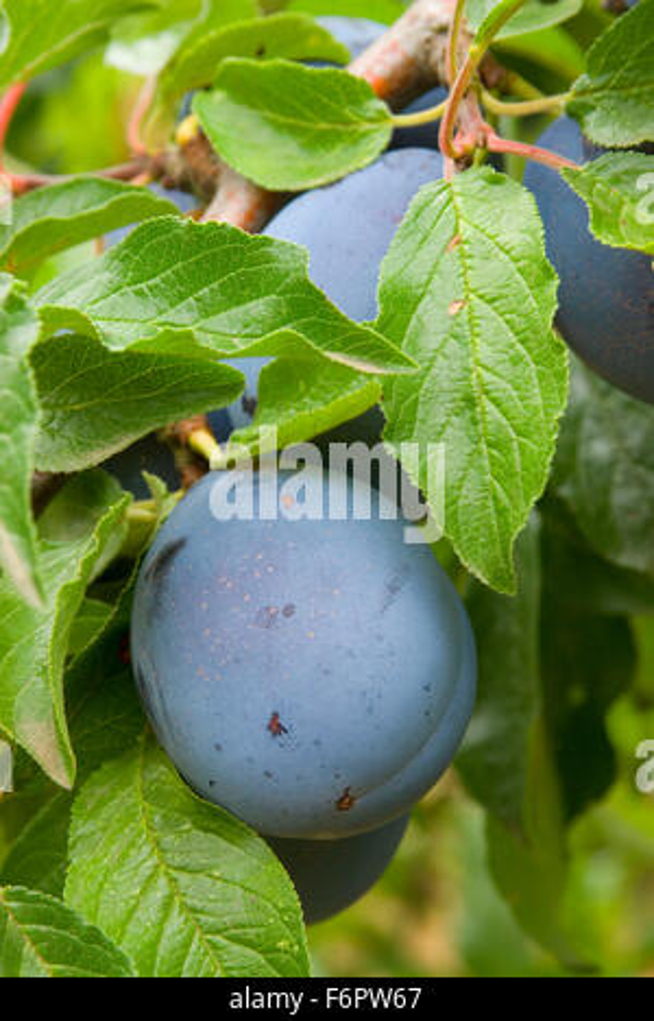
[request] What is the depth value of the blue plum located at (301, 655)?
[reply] It's about 25.2cm away.
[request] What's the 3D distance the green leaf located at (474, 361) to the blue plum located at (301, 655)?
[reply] I get 4.4cm.
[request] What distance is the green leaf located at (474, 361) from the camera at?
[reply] Close to 25.1cm.
